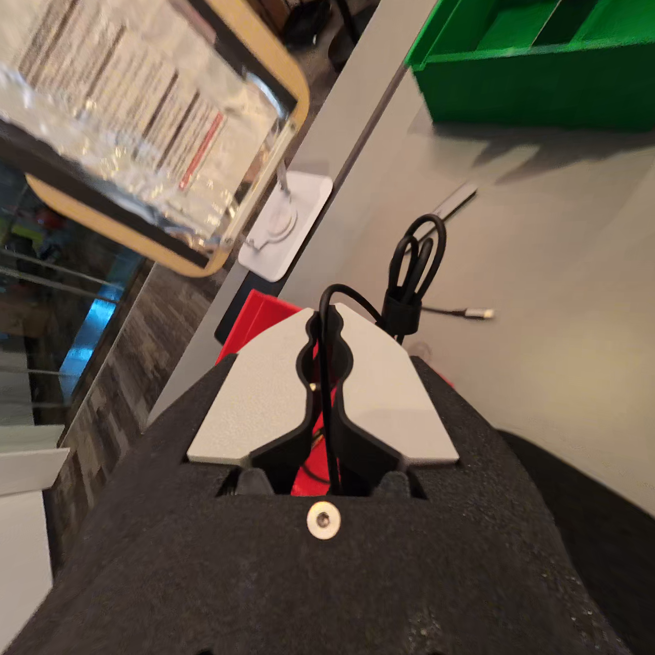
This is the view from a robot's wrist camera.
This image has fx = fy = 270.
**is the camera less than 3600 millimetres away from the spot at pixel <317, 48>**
yes

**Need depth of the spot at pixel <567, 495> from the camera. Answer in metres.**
0.243 metres

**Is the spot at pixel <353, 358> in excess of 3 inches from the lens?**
yes

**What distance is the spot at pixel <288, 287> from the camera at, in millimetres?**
519 millimetres

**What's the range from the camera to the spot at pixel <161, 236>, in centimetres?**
38.5 centimetres

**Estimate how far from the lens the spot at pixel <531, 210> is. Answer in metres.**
0.335 metres

